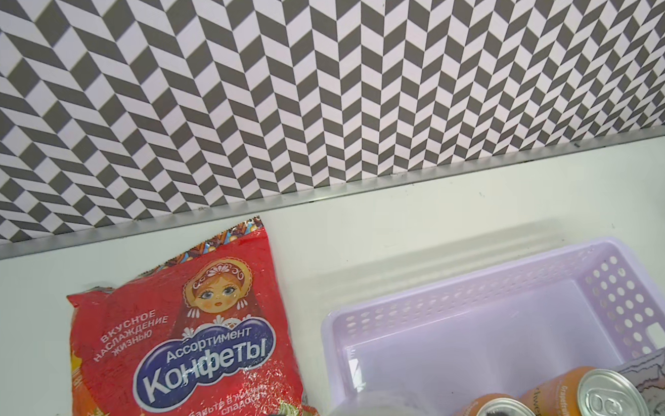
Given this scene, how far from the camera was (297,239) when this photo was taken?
0.467 metres

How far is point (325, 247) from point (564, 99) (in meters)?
0.411

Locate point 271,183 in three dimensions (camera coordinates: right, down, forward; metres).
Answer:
(-0.081, -0.030, 0.493)

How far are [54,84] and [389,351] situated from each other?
16.25 inches

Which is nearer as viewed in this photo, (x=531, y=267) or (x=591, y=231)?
(x=531, y=267)

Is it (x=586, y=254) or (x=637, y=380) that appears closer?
(x=637, y=380)

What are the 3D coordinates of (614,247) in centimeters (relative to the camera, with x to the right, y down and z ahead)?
(32.2, 4.1, 35.4)

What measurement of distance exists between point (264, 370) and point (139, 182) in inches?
10.87

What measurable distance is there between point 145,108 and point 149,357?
23.5 centimetres

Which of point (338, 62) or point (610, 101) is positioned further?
point (610, 101)

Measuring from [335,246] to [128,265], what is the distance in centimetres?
26.4

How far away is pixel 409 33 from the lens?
374 mm

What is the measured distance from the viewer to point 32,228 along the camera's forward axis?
1.555 ft

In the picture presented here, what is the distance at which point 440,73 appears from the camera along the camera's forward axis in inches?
16.41

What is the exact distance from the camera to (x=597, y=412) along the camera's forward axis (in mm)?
232

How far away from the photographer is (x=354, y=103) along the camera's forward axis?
0.422m

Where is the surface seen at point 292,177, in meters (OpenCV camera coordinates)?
(-0.052, -0.037, 0.492)

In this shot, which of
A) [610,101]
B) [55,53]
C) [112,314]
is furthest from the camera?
[610,101]

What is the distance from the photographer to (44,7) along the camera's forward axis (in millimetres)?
310

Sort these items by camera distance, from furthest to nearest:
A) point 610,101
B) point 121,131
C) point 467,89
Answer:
point 610,101 → point 467,89 → point 121,131

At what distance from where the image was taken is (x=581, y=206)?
481 mm

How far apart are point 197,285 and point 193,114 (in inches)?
6.91

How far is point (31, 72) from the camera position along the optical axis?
34.4 centimetres
